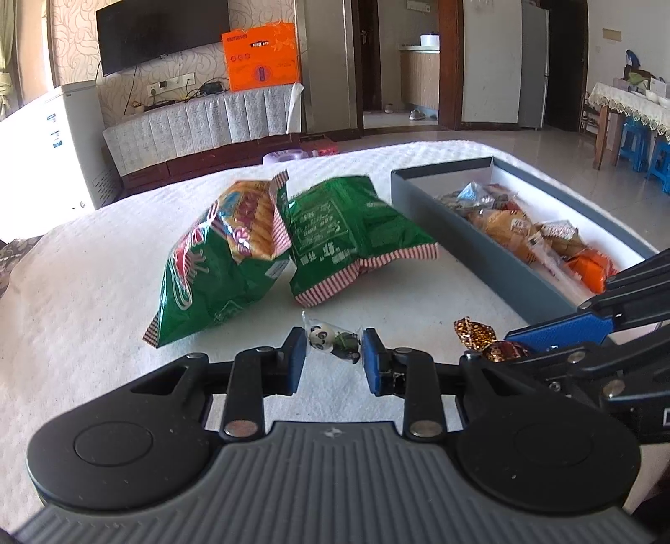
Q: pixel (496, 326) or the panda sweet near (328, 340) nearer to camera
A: The panda sweet near (328, 340)
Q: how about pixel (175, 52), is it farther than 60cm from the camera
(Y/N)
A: Y
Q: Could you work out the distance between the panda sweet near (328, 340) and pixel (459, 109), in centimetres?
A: 287.1cm
